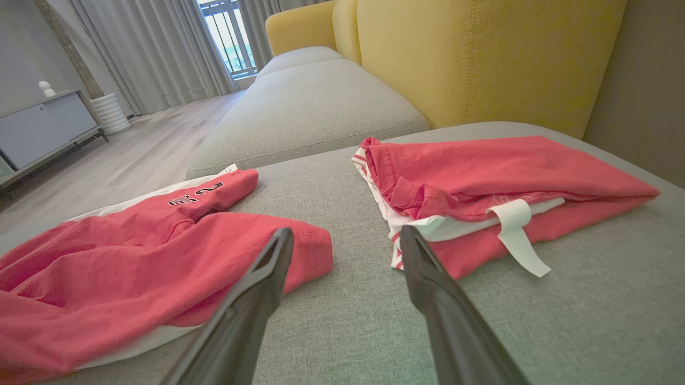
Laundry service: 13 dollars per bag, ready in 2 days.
The folded red garment located at (497, 186): more than 300 millimetres from the lens or not? Return a boolean.
False
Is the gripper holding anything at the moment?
No, its fingers are open and nothing is held between them.
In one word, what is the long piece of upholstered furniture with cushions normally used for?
Sitting
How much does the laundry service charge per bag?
13 dollars per bag
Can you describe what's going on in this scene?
Two red pieces of clothing with white parts lie on a grey-green sofa seat, with the two dark fingers of a gripper in front of them. The sofa has a yellow back, and behind it are a wooden floor, grey curtains, a window and a low cabinet.
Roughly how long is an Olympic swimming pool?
50 metres
